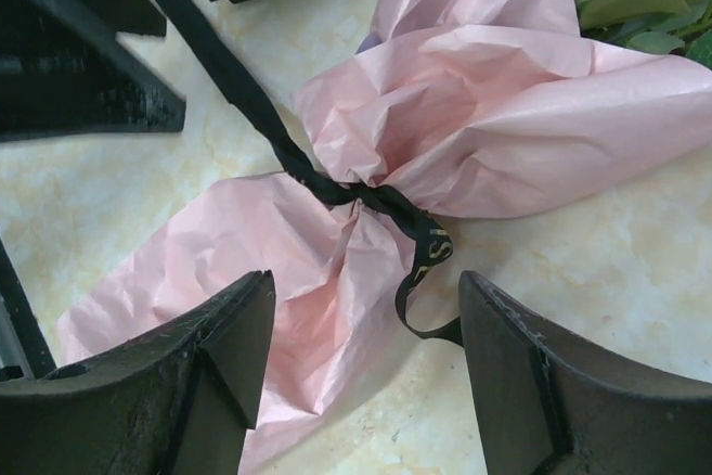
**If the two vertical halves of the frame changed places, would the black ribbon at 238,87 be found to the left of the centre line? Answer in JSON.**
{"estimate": "no"}

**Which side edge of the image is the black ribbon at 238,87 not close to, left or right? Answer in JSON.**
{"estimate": "right"}

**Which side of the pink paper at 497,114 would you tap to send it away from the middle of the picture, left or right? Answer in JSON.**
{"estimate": "left"}

